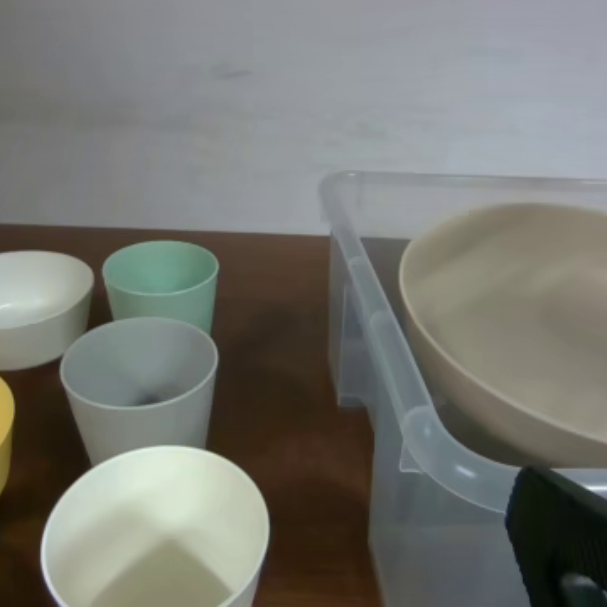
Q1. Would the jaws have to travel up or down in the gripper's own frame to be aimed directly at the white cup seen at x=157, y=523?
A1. Down

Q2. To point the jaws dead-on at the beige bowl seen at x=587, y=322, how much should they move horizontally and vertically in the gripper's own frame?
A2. 0.216 metres right; 0.094 metres down

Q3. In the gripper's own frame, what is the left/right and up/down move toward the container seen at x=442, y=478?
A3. 0.050 metres right; 0.032 metres down

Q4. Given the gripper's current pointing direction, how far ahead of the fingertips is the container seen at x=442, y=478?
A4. Around 0.038 metres

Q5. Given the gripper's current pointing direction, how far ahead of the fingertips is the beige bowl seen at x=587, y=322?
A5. Around 0.243 metres

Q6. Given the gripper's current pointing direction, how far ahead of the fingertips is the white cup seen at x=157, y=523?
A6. Around 0.096 metres

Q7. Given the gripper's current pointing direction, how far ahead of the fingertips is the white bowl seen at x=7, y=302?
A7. Around 0.335 metres

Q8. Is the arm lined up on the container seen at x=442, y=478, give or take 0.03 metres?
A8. No

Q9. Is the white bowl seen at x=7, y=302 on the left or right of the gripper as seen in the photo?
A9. Left

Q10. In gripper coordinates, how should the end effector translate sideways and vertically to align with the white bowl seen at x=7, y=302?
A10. 0.205 metres left; 0.125 metres down

